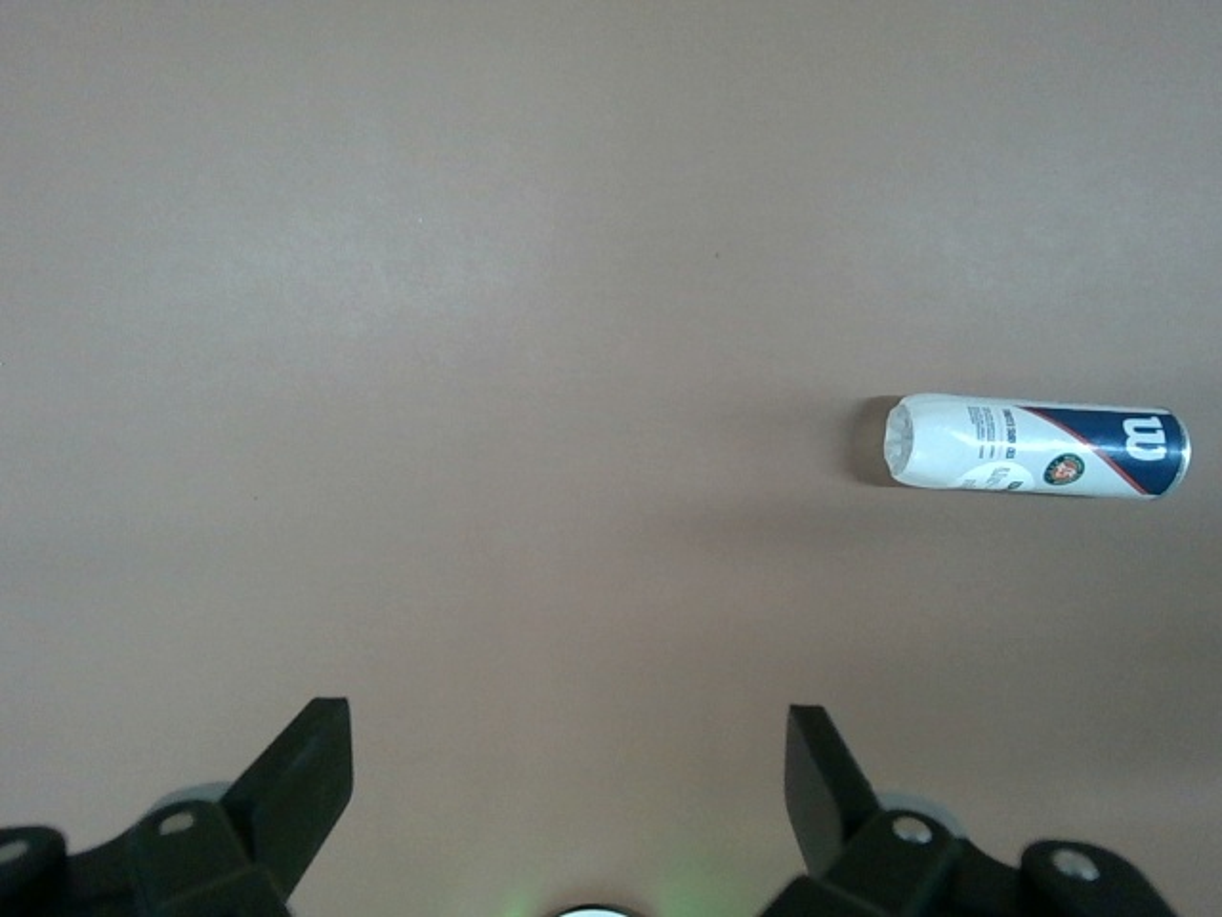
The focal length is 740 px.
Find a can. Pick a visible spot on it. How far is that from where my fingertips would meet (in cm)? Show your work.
Where the fingertips would meet: at (570, 746), depth ≈ 16.4 cm
Can: at (1033, 446), depth ≈ 56.1 cm
Ahead = object depth - fingertip depth = 56.1 - 16.4 = 39.7 cm
Right of the fingertips ≈ 32.9 cm
Down from the fingertips ≈ -7.8 cm
Distance = √(ahead² + right² + down²) = √(39.7² + 32.9² + (-7.8)²) = 52.1 cm
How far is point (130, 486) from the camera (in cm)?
62.3
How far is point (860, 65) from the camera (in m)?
0.575
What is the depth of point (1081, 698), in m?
0.680
